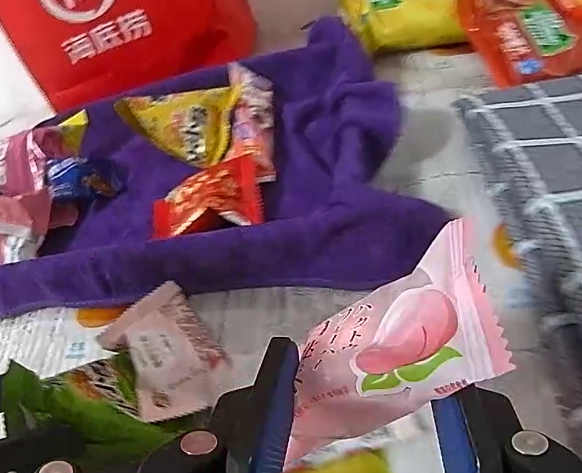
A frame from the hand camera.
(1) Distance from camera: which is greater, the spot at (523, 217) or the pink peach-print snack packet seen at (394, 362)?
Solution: The spot at (523, 217).
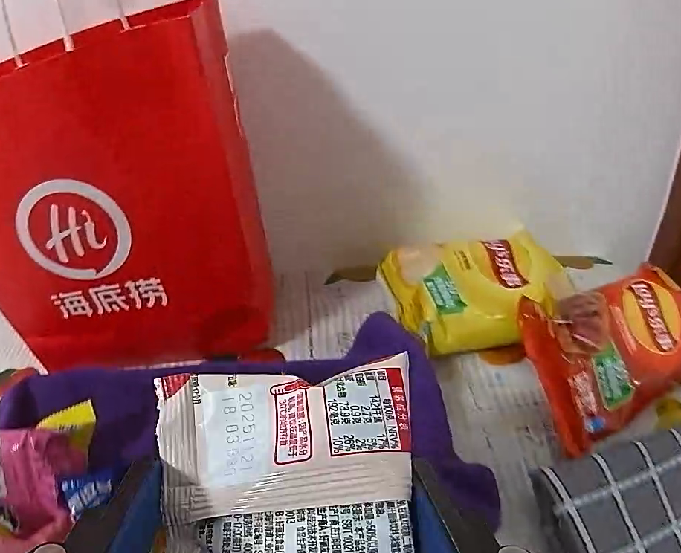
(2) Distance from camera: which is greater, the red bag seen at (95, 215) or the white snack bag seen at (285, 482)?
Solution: The red bag.
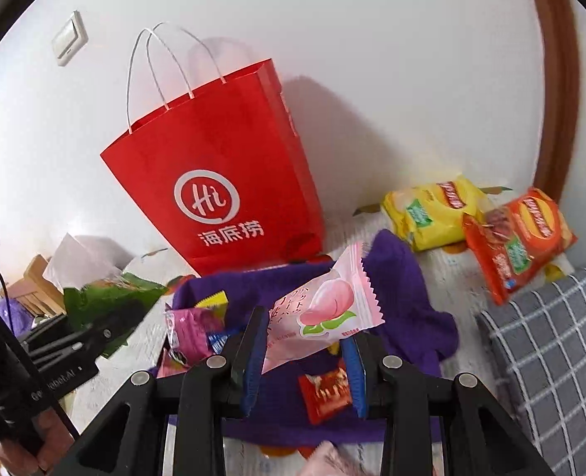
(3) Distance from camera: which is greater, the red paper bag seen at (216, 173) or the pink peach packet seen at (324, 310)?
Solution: The red paper bag.
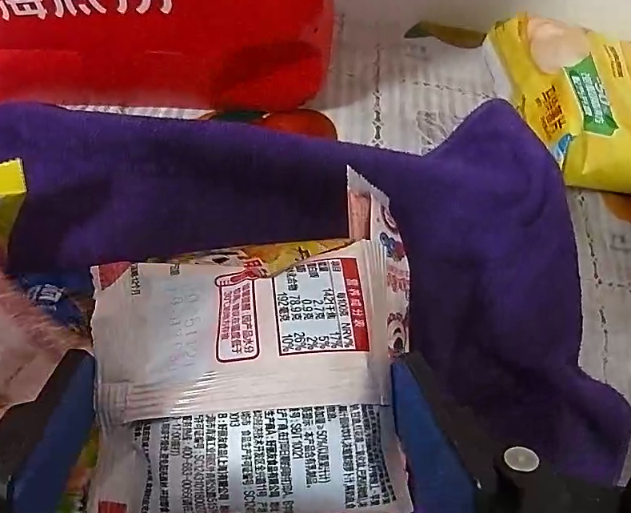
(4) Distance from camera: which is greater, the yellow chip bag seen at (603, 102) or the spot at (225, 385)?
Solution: The yellow chip bag seen at (603, 102).
